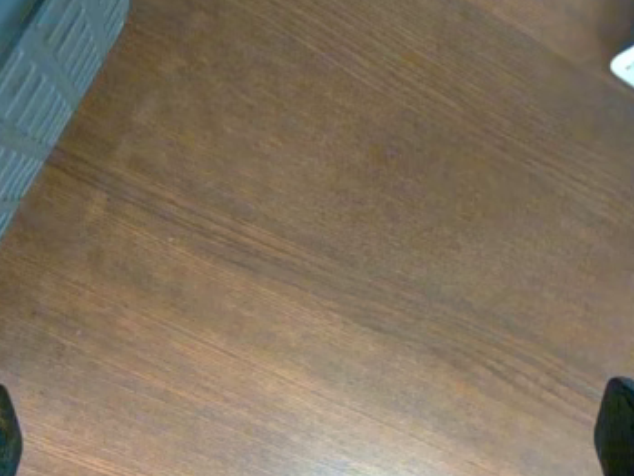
1. Estimate the real-world distance between the spot at pixel 99,422 and the spot at pixel 200,255. Give it in centimetres.
About 13.7 centimetres.
2. At what distance from the camera does the spot at pixel 99,422 appear (centimetres)?
I'd estimate 42.3 centimetres.
3. What's the z-distance of the spot at pixel 574,406 from the camera (centimetres)?
I'd estimate 50.0 centimetres.
4. Tell me how far it is between the spot at pixel 297,391 and the spot at pixel 473,371. Give it in centimetres.
approx 14.4 centimetres
5. Estimate how far the spot at pixel 574,406 lies from the spot at pixel 104,164 in the physical scene. Give it in centimetres.
It comes to 42.3 centimetres.
